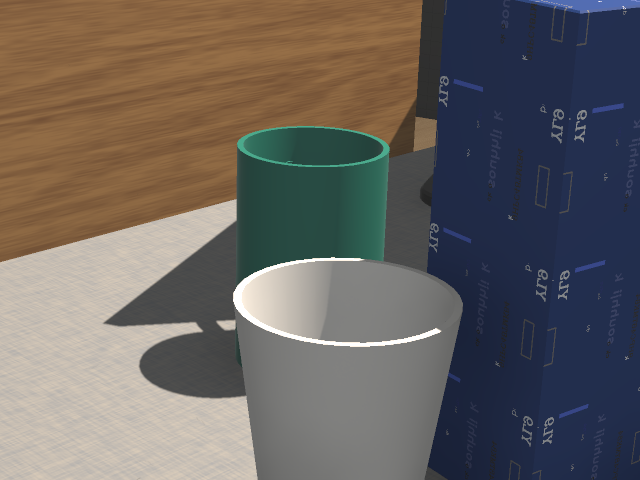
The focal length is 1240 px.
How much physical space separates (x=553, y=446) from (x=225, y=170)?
704mm

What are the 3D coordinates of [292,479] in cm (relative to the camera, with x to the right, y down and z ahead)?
(-1.0, 8.9, 46.3)

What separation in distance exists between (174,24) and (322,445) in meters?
0.682

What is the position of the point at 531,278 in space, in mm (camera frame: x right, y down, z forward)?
(80, 15, 470)

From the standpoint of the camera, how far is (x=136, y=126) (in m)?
1.067

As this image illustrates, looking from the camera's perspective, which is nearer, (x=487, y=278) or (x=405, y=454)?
(x=405, y=454)

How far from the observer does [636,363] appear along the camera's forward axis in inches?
20.02

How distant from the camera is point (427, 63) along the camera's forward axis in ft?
12.441

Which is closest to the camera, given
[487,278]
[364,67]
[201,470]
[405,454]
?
[405,454]

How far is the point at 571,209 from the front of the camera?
1.495 ft

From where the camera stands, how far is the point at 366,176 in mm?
588

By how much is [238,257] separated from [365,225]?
68 millimetres

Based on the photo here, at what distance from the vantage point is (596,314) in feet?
1.585

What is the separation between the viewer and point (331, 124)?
1245 millimetres

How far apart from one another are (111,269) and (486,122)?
1.127 ft

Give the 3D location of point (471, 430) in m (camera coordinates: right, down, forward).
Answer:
(0.063, 0.079, 0.515)

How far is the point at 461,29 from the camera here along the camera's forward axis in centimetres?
47.7

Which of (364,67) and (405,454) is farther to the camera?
(364,67)

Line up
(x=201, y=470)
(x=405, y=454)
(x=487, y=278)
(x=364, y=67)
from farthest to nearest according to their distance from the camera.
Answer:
1. (x=364, y=67)
2. (x=201, y=470)
3. (x=487, y=278)
4. (x=405, y=454)

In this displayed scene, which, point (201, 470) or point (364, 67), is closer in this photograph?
point (201, 470)

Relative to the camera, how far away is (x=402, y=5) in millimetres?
1276

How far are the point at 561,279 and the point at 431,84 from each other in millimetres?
3386

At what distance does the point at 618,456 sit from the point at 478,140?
0.150 m
